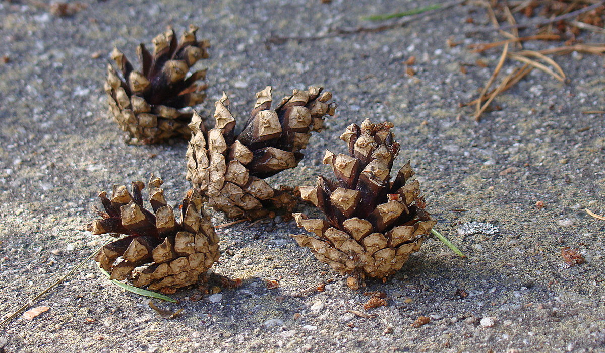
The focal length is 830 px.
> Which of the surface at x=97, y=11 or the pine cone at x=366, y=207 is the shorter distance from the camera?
the pine cone at x=366, y=207
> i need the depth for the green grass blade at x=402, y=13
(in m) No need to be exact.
0.38 meters
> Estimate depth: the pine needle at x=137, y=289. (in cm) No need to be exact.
24 centimeters
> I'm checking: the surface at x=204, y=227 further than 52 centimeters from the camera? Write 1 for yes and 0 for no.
0
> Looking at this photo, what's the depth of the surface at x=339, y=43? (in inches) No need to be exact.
15 inches
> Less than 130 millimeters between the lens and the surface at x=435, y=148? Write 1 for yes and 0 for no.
0
